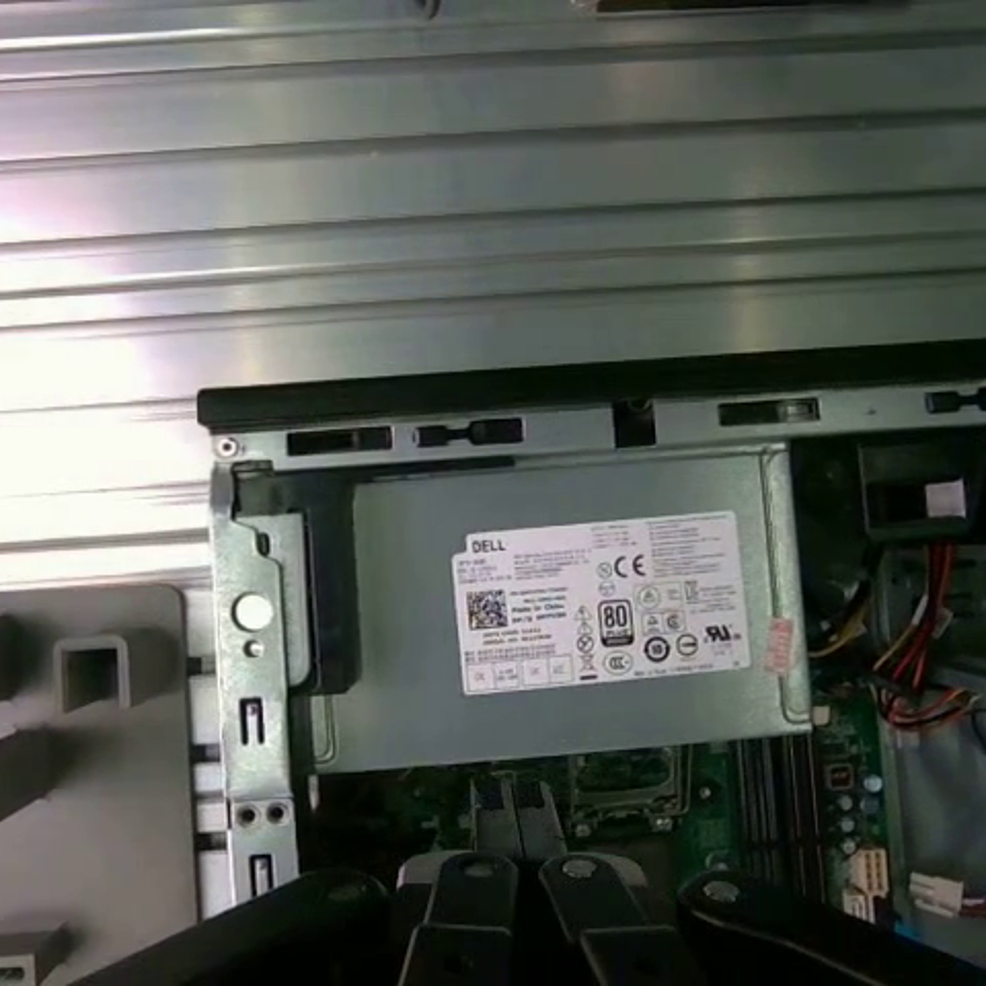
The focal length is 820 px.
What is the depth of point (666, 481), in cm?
21.8
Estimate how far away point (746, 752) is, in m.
0.351
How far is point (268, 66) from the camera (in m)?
0.385
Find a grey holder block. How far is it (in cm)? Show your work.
Pixel: (111, 666)
Opposite edges: (53, 675), (170, 668)
Apparent size = √((170 − 53)² + (675 − 668)²) = 117 px
Real size ≈ 4.9 cm
Distance = focal length × real size ÷ apparent size = 820 × 4.9 ÷ 117 = 34.3 cm
